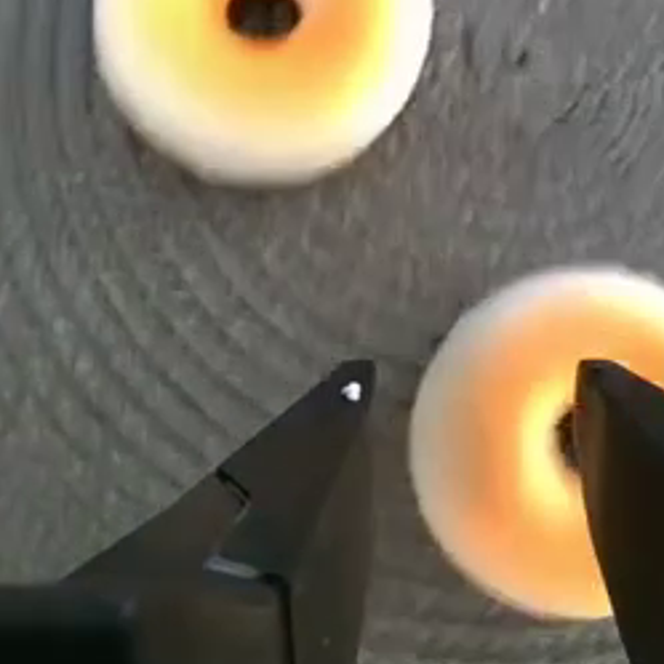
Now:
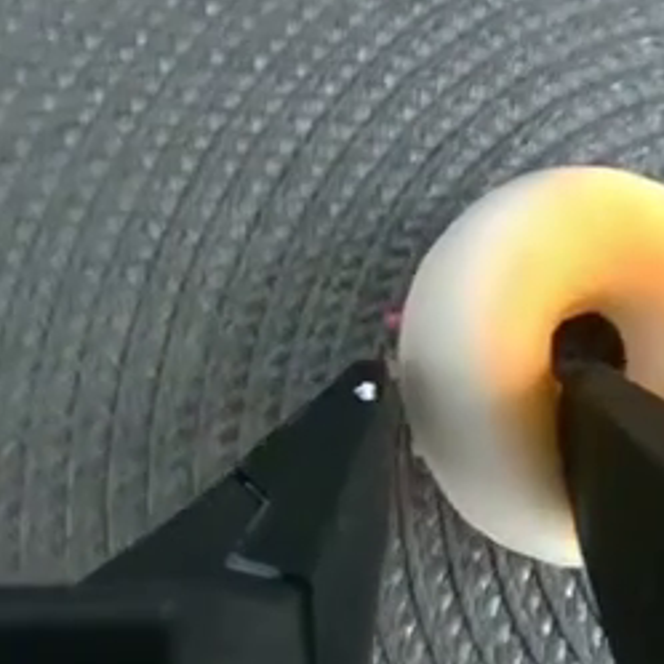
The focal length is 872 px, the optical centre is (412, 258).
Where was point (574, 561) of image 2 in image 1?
moved
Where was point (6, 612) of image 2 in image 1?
on the gripper
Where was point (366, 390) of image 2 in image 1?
on the gripper
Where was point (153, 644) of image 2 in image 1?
on the gripper
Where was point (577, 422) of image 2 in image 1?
on the gripper
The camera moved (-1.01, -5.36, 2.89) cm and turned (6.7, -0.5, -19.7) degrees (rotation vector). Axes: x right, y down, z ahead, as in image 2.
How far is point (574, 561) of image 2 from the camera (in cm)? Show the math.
Same point in image 1: it moved, so can't triangulate
Estimated depth ≈ 10.0 cm
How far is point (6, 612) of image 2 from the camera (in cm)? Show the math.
Same point in image 1: it moves with the camera, so can't triangulate
Estimated depth ≈ 3.3 cm
